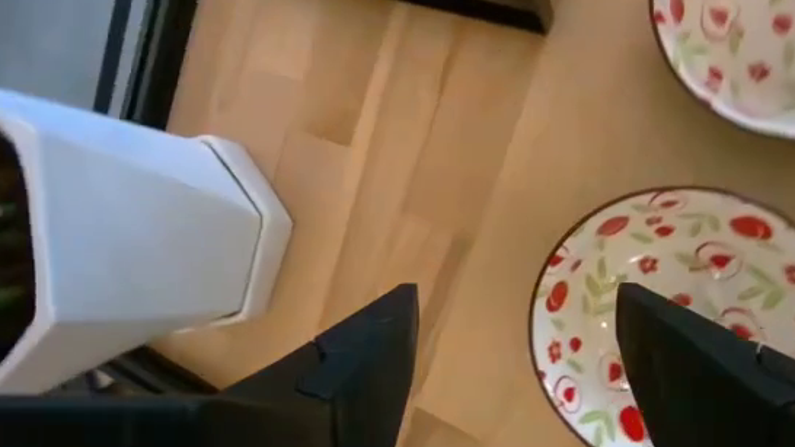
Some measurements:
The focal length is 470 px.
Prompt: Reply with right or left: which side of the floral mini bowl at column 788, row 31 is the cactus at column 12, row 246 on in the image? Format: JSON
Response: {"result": "left"}

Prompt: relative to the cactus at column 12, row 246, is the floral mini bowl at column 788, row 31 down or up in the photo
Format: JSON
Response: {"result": "up"}

